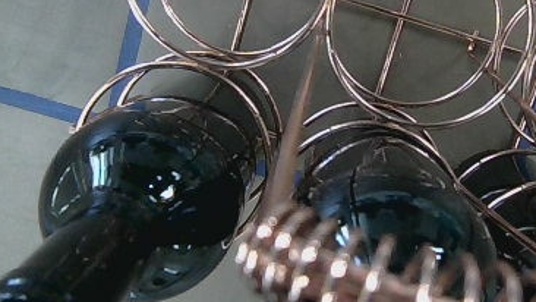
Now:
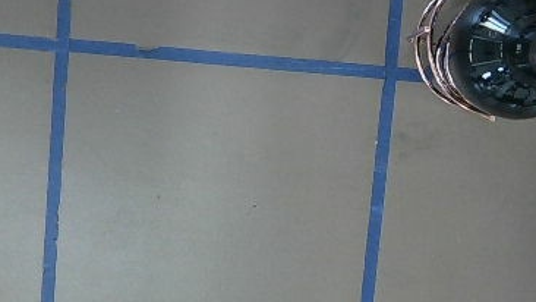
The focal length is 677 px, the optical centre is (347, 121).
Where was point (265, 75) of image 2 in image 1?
out of view
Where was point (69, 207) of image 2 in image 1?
out of view
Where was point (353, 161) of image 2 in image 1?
hidden
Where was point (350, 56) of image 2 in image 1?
[66, 95]
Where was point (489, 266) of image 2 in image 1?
out of view
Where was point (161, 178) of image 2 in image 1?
out of view
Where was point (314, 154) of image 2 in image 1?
[6, 203]
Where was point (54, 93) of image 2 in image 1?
out of view
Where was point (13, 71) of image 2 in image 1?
out of view
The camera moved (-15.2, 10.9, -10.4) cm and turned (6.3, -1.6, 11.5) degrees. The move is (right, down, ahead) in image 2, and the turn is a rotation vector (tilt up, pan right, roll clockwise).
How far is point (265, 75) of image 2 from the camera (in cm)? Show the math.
In image 1: out of view, so can't triangulate
Depth by eye ~ 50.5 cm
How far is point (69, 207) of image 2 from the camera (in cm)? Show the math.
In image 1: out of view, so can't triangulate
Depth by eye ~ 51.4 cm
